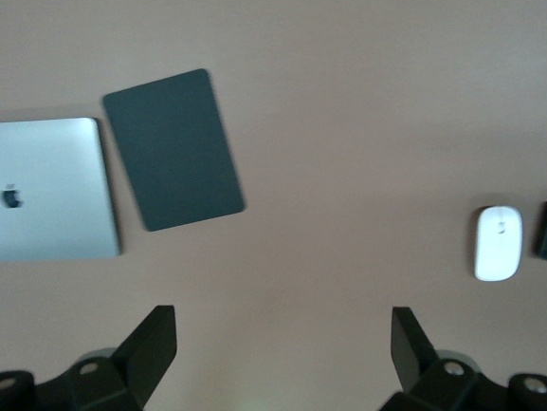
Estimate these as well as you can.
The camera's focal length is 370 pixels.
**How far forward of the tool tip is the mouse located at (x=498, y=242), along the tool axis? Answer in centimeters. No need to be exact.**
roughly 34 centimeters

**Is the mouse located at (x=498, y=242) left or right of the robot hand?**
right

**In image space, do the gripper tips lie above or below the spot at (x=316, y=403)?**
above

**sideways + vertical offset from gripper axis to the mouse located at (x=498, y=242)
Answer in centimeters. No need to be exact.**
right by 28 centimeters, down by 4 centimeters

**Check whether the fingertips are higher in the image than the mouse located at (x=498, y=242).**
no

